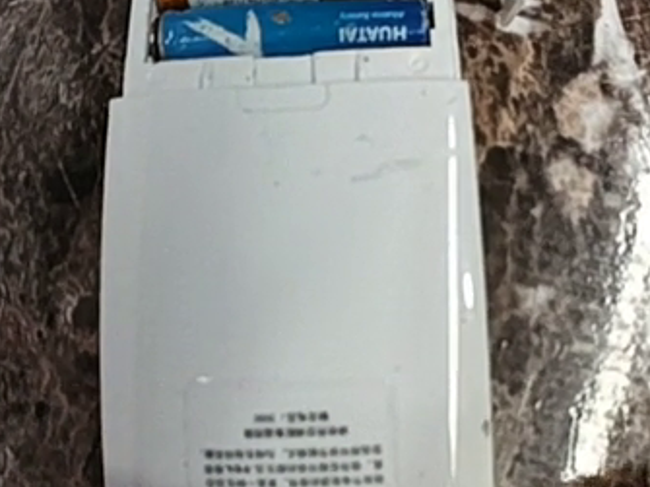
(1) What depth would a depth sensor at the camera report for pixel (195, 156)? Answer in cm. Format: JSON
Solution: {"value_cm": 9.3}
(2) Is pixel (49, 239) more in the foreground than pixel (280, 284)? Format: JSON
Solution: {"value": false}
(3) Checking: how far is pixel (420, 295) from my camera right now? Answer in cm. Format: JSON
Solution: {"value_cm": 8.8}
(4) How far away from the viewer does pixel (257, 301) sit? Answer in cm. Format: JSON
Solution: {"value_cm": 8.9}
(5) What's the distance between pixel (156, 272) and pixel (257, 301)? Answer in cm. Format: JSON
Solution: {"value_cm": 1.5}
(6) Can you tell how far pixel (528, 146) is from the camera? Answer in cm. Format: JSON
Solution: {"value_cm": 10.7}
